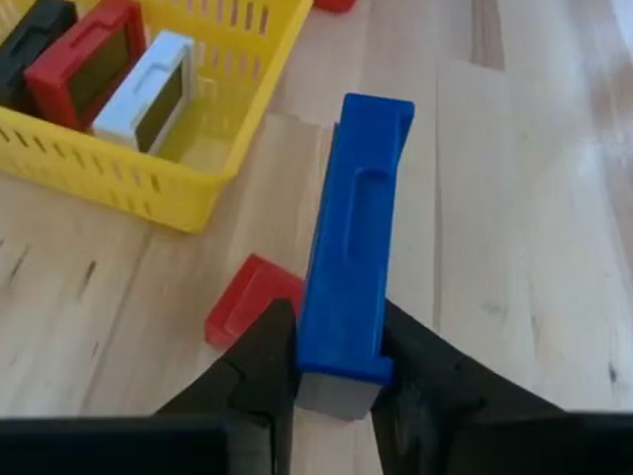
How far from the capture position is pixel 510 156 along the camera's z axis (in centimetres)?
25.3

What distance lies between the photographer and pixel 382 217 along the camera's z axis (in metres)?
0.09

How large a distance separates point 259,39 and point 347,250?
6.33 inches

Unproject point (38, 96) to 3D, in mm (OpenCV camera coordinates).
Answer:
(-112, -57, 182)

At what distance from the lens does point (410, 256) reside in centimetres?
21.0

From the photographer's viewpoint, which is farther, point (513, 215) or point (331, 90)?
point (331, 90)

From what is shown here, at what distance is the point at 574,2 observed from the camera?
13.68 inches

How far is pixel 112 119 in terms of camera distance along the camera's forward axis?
0.558 feet

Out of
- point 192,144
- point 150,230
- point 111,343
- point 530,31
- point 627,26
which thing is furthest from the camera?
point 627,26

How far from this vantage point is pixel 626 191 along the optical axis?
257mm

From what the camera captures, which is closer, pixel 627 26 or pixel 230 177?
pixel 230 177

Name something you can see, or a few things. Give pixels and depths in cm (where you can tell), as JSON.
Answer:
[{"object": "flat blue plastic block", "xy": [350, 236], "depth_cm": 8.6}, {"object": "yellow slotted plastic tray", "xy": [189, 156]}, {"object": "small flat red block", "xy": [253, 294], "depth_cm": 16.9}]

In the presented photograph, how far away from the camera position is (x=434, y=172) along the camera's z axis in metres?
0.24

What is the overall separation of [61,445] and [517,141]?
0.881 ft

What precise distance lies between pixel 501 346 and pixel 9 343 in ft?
0.61

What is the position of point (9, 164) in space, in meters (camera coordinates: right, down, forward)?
(-0.121, -0.029, 0.176)

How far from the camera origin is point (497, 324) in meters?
0.20

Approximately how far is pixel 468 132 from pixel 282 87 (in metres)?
0.10
